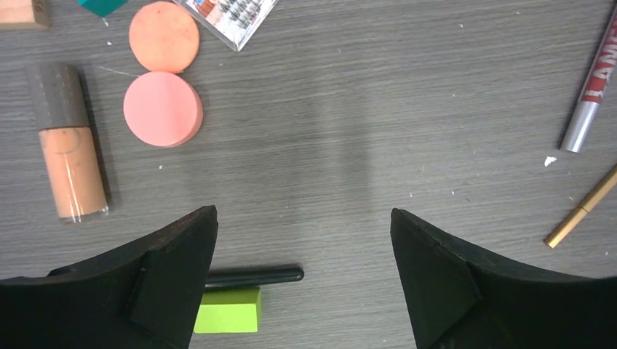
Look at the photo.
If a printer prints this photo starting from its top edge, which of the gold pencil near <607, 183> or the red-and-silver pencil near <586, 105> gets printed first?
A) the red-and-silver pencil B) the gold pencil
A)
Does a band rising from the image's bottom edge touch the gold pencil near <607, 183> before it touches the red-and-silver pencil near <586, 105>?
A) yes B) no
A)
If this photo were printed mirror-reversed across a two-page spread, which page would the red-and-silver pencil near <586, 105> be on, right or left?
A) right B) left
B)
